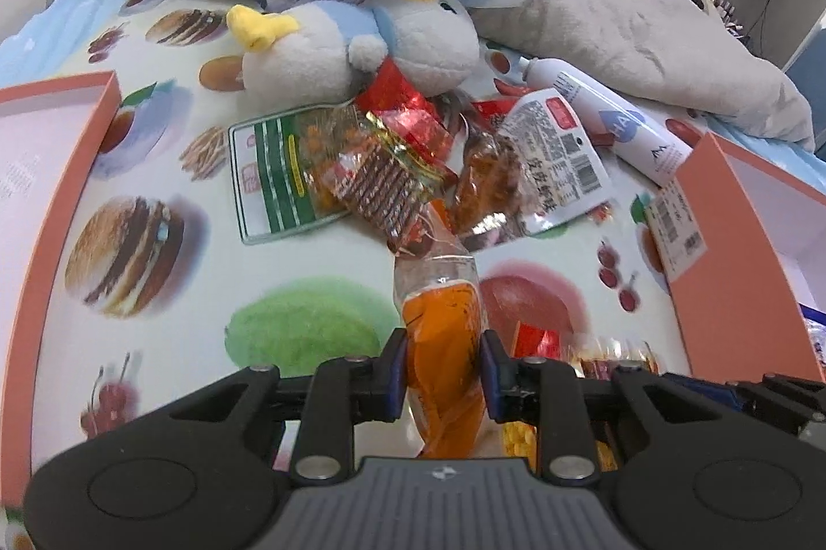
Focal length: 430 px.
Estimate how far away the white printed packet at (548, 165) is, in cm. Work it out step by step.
True size ≈ 11.1 cm
Opposite edges: (517, 101), (574, 218)
Size in the image = √((574 - 517)² + (218 - 101)²) = 130 px
Depth = focal length · true size / size in the image = 430 · 11.1 / 130 = 36.7 cm
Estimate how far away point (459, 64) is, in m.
0.355
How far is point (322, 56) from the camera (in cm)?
28.3
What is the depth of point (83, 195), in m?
0.238
